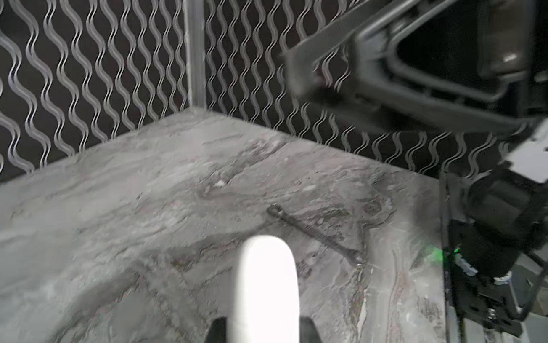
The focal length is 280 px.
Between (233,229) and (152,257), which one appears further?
(233,229)

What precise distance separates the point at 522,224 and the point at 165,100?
32.49 inches

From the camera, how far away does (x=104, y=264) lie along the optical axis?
37.0cm

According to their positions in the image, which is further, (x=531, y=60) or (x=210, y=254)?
(x=210, y=254)

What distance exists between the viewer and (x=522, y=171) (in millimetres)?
351

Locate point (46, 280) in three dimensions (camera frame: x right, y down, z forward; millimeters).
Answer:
(-283, 127, 342)

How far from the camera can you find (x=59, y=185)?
49.5cm

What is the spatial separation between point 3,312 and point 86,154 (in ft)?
1.171

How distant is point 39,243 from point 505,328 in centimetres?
61.8

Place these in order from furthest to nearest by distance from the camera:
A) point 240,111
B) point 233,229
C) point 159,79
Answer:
point 240,111 > point 159,79 > point 233,229

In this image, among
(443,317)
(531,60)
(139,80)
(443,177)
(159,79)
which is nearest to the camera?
(531,60)

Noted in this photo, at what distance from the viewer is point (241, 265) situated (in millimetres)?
89

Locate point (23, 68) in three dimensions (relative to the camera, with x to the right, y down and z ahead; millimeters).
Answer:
(-460, -177, 507)

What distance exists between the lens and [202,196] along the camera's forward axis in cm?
51.3

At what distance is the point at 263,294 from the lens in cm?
8.0

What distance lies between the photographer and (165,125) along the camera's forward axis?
75.2cm

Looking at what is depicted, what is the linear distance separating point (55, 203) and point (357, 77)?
1.768ft

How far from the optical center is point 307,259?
0.415 meters

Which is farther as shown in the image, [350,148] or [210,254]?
[350,148]

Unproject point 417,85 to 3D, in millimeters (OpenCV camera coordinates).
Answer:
(49, -28, 98)

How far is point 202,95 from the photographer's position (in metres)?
0.930

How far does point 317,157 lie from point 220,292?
0.407m

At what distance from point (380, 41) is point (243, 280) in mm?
80
